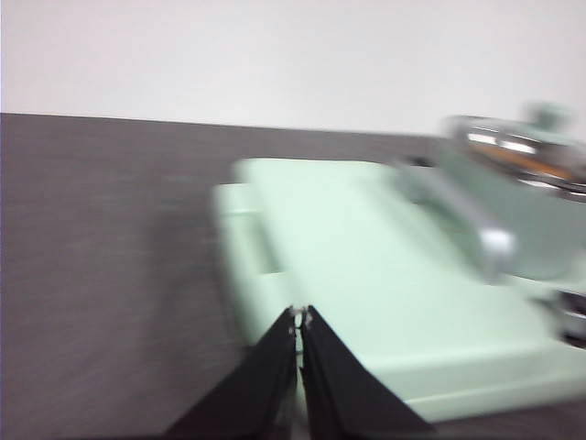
In the depth comparison of pixel (144, 422) and pixel (196, 185), the closer one is pixel (144, 422).
From the lens, pixel (34, 214) is about 41.6 cm away.
The straight-line distance between pixel (34, 214) and pixel (80, 318) is 16.1 cm.
The 3D distance between pixel (276, 37) and pixel (562, 202) comes to 49.2 cm.
In camera coordinates, pixel (80, 318) has a depth of 31.8 cm.
